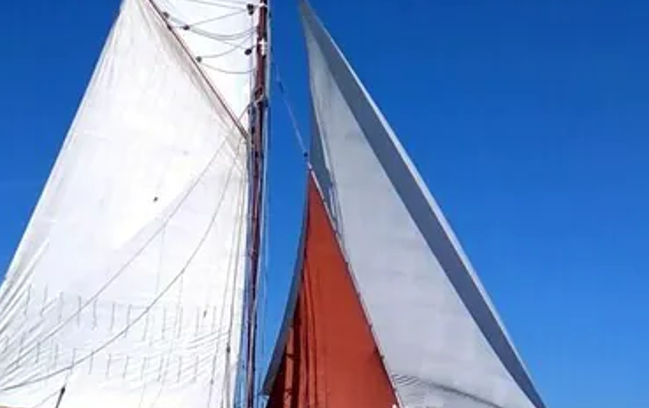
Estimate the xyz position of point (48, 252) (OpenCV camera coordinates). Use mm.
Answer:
(-7966, 1395, 31672)

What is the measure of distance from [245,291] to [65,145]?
6.77 meters

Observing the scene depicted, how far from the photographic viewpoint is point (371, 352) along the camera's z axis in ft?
96.0

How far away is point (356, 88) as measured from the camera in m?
30.7

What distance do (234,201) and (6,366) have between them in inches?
320

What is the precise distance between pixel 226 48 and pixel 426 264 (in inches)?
356

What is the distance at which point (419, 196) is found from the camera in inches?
1177

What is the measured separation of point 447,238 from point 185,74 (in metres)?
9.25

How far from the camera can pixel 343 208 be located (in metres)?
30.6

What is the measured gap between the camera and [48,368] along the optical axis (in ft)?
103

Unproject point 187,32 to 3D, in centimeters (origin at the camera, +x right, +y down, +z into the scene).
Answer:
(-409, -512, 3307)

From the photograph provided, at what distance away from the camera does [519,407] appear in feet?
94.4

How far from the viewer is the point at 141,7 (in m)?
33.0

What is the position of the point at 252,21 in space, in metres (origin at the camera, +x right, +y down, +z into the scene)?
(-2.15, -5.43, 33.20)

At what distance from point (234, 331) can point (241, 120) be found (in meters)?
6.18

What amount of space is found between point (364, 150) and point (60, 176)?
885 cm

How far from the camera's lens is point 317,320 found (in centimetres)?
3008

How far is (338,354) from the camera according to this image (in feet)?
97.1
